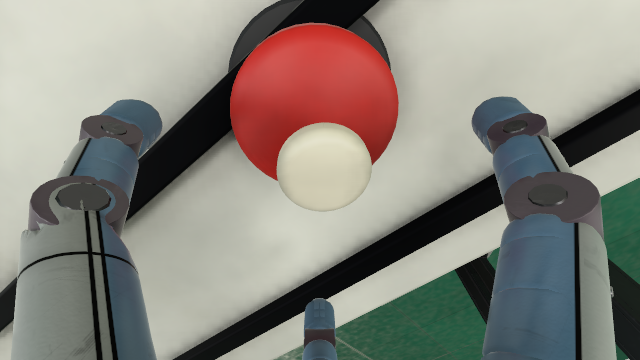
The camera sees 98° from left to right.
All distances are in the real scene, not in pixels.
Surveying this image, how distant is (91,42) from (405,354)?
2617mm

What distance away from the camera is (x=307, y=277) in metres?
0.27

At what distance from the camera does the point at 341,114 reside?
12.8 cm

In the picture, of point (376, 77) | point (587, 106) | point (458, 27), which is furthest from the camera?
point (587, 106)

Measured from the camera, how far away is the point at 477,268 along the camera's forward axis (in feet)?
3.75

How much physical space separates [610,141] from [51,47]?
0.35 metres

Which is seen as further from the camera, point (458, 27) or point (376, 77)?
point (458, 27)

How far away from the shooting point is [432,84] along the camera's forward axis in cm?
17.9

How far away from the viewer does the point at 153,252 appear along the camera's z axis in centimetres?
24.1

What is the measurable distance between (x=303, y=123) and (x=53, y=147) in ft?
0.57

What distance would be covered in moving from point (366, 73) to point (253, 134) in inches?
2.24

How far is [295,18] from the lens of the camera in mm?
141

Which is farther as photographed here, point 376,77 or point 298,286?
point 298,286

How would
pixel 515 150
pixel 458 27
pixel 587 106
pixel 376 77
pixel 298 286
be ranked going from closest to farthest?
pixel 515 150 → pixel 376 77 → pixel 458 27 → pixel 587 106 → pixel 298 286

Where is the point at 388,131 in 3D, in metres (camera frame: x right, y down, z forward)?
(0.033, -0.023, 0.136)

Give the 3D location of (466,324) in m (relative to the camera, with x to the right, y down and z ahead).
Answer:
(1.047, 1.032, 2.014)

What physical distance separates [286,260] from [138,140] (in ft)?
0.62

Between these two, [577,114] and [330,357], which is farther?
[577,114]

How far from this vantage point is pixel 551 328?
4.7 centimetres

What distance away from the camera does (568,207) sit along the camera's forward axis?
0.06 metres

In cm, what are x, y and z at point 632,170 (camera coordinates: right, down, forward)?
(25.5, -0.8, 23.0)

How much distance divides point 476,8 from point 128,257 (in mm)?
196

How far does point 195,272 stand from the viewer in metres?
0.26
